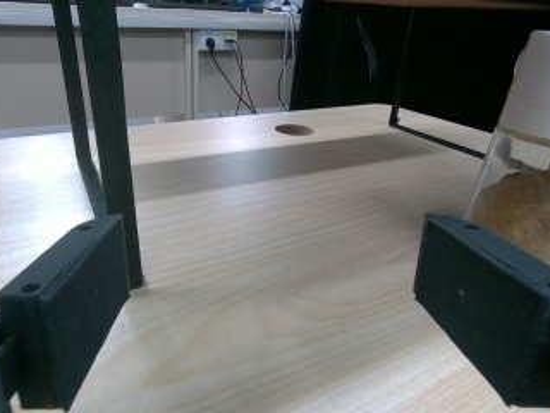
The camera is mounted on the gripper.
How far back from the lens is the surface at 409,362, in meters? 0.147 m from the camera.
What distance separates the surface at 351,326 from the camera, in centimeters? Roughly 16.0 cm.
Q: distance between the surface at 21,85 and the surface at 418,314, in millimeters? Straight line: 1335 mm.
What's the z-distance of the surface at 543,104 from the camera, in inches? I'd say 6.5 in.
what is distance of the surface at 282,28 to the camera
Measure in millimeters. Its depth is about 1510 mm.
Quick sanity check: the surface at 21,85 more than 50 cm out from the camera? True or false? True.
